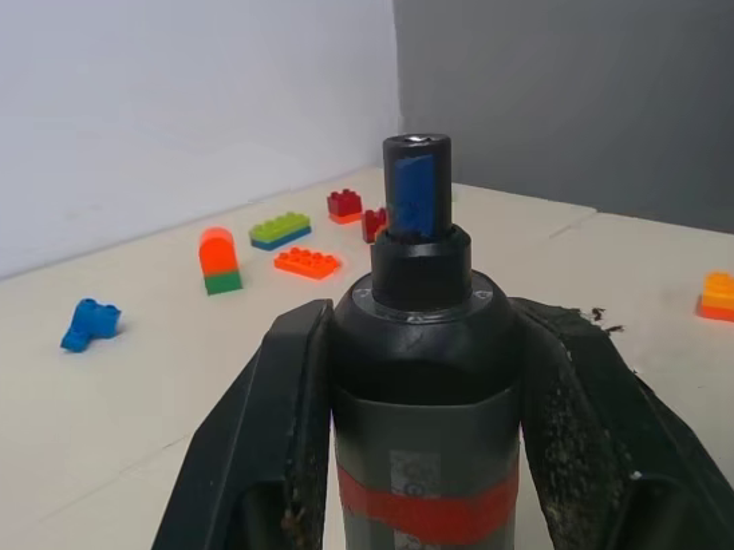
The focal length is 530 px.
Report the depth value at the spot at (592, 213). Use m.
around 0.578 m

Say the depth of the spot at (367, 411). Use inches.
around 3.3 in

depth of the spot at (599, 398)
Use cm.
around 6.5 cm

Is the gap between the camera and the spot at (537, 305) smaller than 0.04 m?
no

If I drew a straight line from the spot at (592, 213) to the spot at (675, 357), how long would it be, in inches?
around 11.2 in

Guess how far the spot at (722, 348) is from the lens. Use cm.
around 33.1 cm

